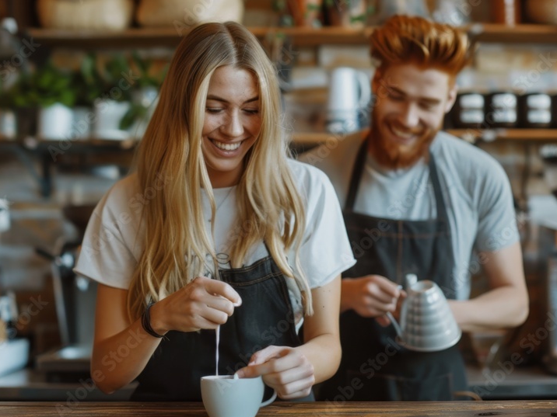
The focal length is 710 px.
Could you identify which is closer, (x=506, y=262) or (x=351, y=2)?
(x=506, y=262)

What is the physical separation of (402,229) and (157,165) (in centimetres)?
87

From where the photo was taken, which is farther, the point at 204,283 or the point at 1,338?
the point at 1,338

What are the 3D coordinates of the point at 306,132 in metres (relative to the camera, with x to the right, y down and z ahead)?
(0.12, -0.31, 2.89)

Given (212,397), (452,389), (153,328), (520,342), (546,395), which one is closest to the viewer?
(212,397)

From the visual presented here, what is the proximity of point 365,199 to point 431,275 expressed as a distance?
289mm

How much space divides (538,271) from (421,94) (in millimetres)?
1235

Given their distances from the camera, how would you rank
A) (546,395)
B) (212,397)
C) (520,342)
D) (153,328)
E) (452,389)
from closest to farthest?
(212,397) → (153,328) → (452,389) → (546,395) → (520,342)

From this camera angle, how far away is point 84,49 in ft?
9.69

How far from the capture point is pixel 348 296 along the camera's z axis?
69.4 inches

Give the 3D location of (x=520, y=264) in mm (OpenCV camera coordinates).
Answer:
(701, 162, 2039)

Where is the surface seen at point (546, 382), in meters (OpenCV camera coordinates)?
(0.89, 0.58, 2.33)

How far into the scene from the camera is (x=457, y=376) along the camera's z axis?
1887 mm

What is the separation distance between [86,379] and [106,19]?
1336mm

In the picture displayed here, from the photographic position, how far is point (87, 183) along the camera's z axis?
9.77 feet

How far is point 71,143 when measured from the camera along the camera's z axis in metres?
2.72

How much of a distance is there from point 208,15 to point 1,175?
1.12m

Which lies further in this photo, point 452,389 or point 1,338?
point 1,338

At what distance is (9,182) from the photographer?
2980mm

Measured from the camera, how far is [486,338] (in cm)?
277

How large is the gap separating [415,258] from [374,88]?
0.52m

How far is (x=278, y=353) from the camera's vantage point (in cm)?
114

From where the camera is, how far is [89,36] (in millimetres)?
2756
